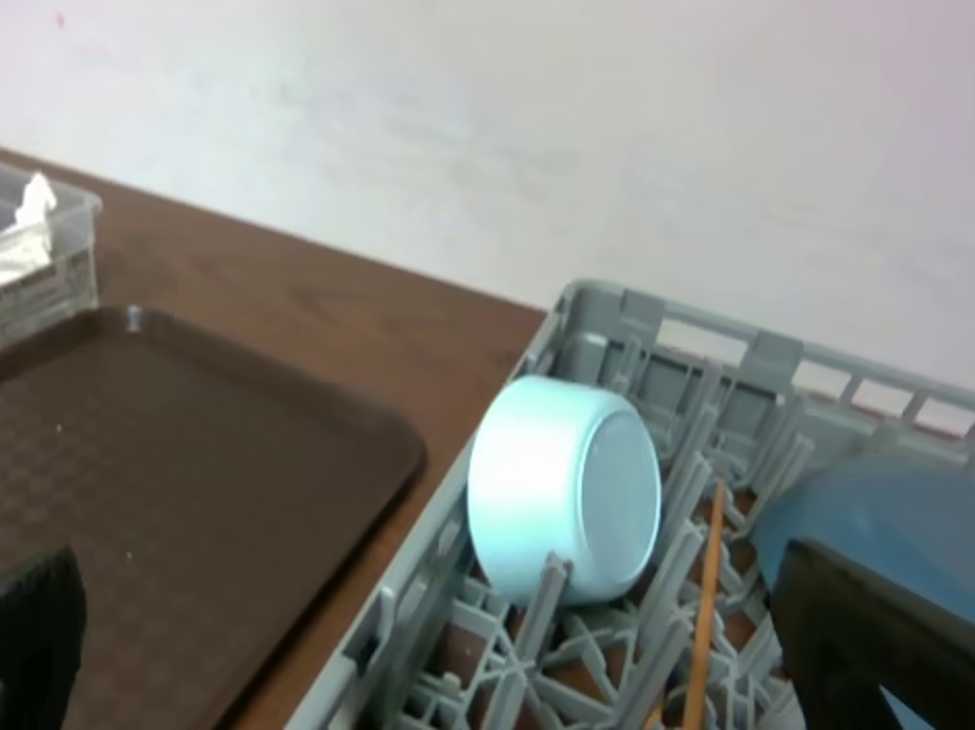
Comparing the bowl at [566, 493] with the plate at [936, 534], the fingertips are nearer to the bowl.
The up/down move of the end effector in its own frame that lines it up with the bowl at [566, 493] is 10.5 cm down.
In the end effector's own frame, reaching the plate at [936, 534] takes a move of 22.0 cm right, 12.2 cm down and 16.2 cm forward.
